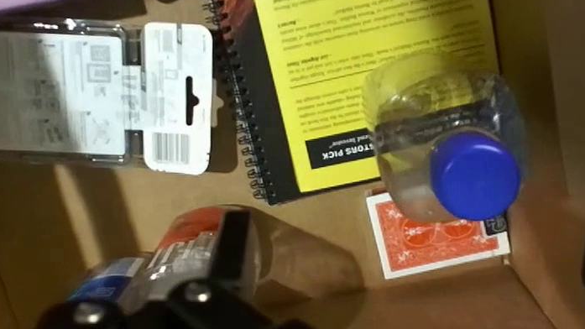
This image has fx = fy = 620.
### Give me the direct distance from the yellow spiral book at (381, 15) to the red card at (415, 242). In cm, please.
16.2 cm

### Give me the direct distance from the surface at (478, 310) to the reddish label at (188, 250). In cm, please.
19.5 cm

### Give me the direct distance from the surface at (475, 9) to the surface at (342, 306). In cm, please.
22.6 cm

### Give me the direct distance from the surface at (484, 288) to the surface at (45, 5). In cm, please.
34.2 cm

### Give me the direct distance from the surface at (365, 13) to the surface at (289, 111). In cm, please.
7.7 cm

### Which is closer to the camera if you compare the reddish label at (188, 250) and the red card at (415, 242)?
the reddish label

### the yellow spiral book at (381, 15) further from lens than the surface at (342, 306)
no

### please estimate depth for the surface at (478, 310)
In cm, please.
40.4 cm

